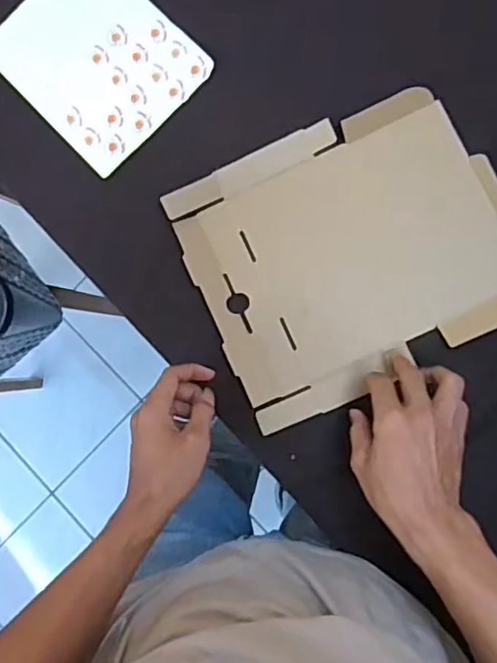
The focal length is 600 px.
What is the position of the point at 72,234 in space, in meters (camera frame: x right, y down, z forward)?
(-0.181, -0.100, 0.605)

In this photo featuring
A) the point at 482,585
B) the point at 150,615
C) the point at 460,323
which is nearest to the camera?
the point at 482,585

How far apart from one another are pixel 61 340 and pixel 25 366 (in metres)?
0.10

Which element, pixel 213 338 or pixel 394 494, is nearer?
pixel 394 494

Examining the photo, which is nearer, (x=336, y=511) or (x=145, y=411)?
(x=145, y=411)

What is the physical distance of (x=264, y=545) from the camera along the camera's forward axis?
20.79 inches

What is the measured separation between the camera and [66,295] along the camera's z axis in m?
1.03

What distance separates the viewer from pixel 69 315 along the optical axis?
4.568 ft

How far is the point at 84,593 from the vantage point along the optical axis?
1.450ft

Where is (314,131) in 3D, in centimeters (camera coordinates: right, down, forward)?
(6.4, -19.6, 57.2)

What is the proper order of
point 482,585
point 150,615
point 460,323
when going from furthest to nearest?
point 460,323, point 150,615, point 482,585

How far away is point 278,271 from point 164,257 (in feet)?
0.37

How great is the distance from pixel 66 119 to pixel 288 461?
41.5 centimetres

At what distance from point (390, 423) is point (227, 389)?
174mm

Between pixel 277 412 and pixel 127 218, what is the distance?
0.795 feet

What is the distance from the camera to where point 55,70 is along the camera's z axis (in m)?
0.62

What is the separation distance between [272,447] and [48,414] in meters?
0.98

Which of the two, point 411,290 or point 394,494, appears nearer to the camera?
point 394,494

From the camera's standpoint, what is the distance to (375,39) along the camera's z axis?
1.998ft

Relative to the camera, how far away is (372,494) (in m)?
0.47

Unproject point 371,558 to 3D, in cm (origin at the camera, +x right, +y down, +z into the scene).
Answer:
(11.5, 21.1, 56.9)

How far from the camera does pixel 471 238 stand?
0.56m

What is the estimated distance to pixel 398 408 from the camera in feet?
1.56
